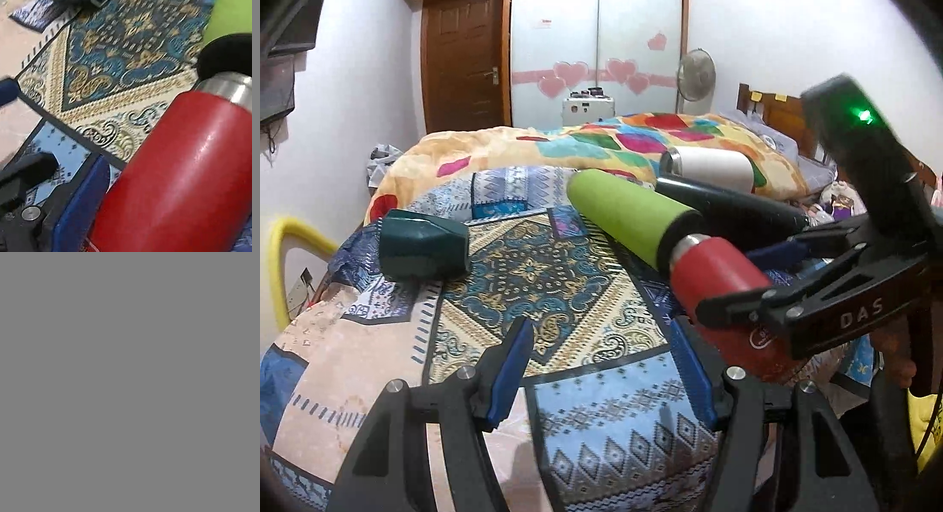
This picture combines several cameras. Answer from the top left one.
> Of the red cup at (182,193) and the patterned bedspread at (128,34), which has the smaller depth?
the red cup
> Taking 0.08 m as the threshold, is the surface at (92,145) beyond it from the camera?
yes
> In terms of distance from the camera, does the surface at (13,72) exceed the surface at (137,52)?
yes
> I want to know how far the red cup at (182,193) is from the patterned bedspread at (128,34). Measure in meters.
0.179 m
